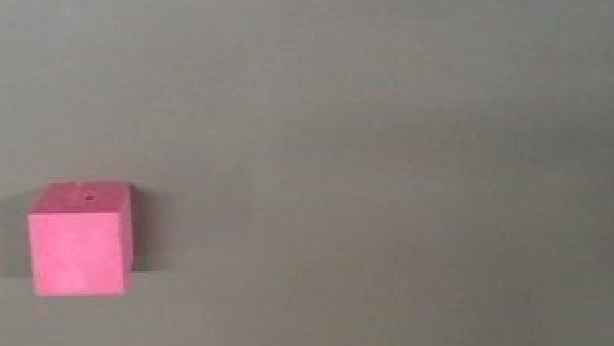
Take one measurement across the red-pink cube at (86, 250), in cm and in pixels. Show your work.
Real size ≈ 7.9 cm
Edge pixels: (86, 182), (86, 294)
Size in the image = 294 − 182 = 112 px
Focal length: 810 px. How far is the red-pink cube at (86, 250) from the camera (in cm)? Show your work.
Depth = focal length × real size ÷ size in the image = 810 × 7.9 ÷ 112 = 57.1 cm
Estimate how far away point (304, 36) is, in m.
0.562
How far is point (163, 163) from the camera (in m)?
0.582
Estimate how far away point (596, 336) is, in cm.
62.2
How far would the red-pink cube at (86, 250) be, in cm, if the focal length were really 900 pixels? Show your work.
Depth = focal length × real size ÷ size in the image = 900 × 7.9 ÷ 112 = 63.5 cm
